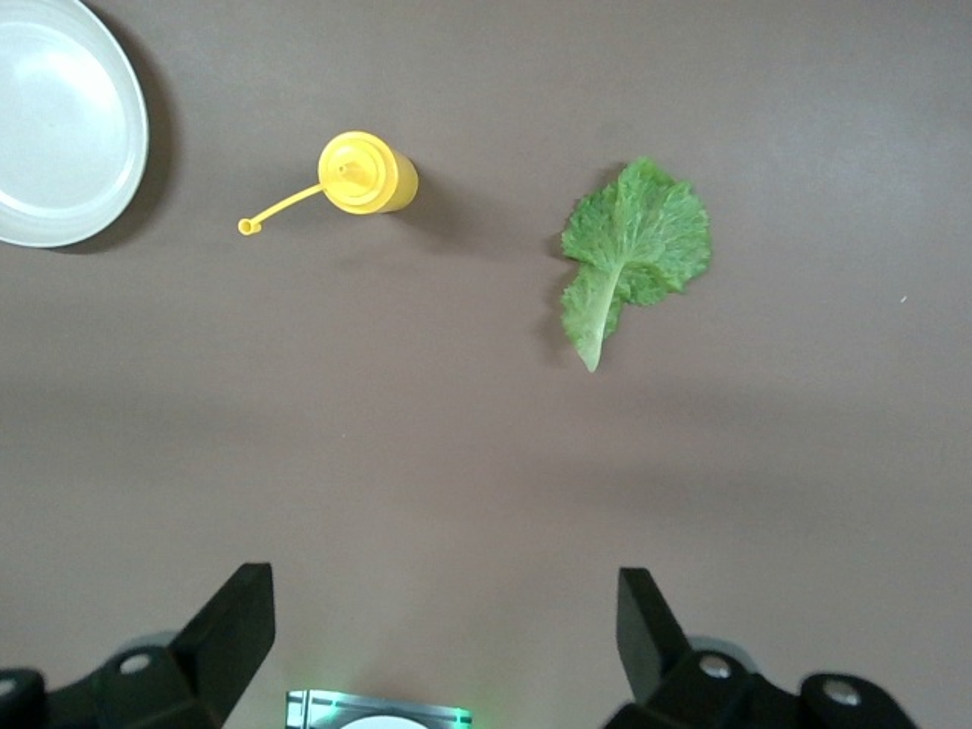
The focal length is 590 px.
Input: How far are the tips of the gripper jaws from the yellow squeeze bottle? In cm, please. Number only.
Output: 25.4
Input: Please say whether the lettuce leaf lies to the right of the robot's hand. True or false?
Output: True
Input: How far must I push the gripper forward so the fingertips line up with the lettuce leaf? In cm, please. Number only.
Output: 33.3
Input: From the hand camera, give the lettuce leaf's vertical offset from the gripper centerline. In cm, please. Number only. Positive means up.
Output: +13.0
